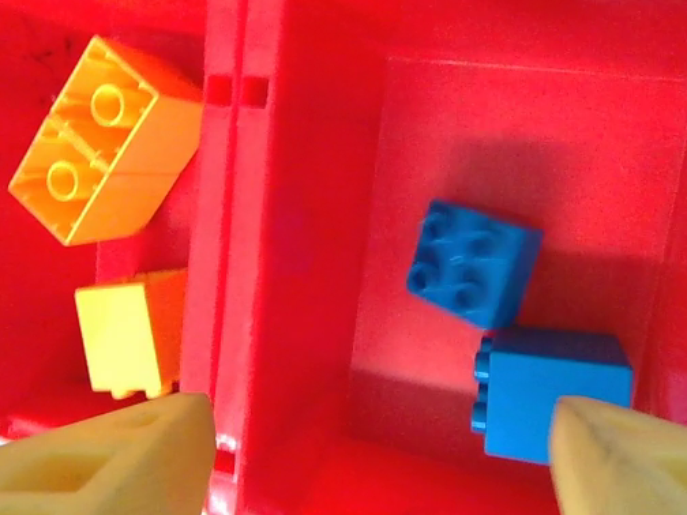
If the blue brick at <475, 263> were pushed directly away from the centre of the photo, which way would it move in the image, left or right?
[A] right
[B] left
A
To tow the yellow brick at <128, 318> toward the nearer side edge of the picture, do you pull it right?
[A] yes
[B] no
B
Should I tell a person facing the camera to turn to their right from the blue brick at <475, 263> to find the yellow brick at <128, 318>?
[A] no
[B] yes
B
